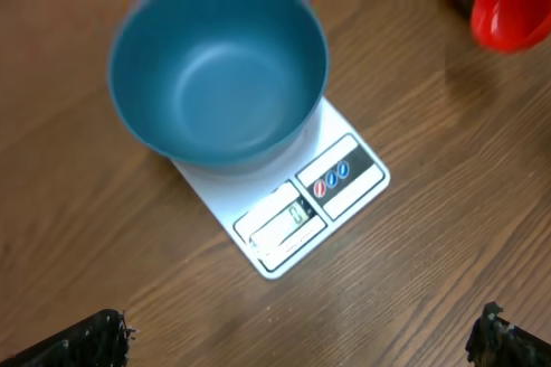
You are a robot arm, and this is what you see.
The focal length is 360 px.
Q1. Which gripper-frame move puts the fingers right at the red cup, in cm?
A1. right: 16.7 centimetres, up: 7.4 centimetres, forward: 25.2 centimetres

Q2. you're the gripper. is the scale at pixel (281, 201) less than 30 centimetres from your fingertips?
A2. yes

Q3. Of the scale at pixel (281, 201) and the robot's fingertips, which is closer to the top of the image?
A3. the scale at pixel (281, 201)

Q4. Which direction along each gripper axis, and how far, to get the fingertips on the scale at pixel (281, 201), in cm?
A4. left: 2.0 centimetres, down: 7.5 centimetres, forward: 23.0 centimetres

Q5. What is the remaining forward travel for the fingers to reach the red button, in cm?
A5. 24.1 centimetres

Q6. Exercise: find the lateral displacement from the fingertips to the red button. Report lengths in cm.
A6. right: 1.6 centimetres

